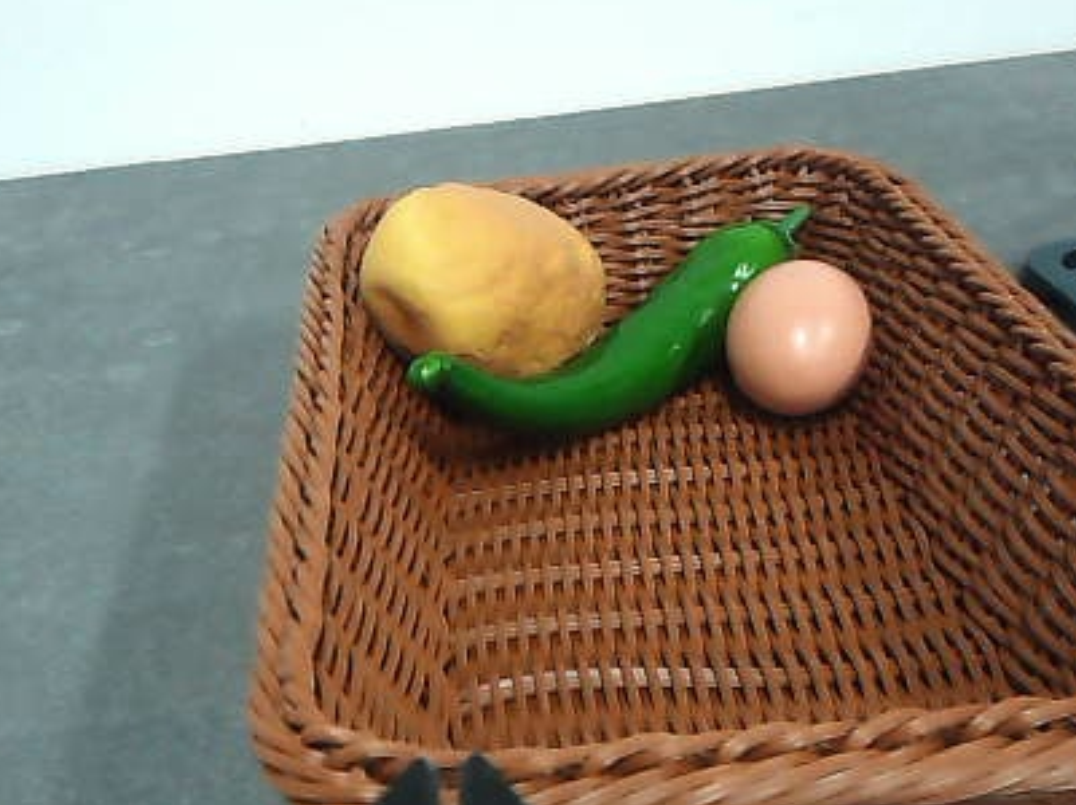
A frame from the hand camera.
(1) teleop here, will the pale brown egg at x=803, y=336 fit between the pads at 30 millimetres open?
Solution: No
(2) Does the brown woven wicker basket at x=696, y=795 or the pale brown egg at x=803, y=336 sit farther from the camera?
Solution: The pale brown egg
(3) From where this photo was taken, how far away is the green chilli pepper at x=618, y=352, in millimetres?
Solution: 379 millimetres
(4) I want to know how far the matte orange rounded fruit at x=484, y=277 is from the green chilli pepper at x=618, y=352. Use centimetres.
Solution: 5.5 centimetres
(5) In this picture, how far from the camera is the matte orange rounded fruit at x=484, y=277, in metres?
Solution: 0.349 metres
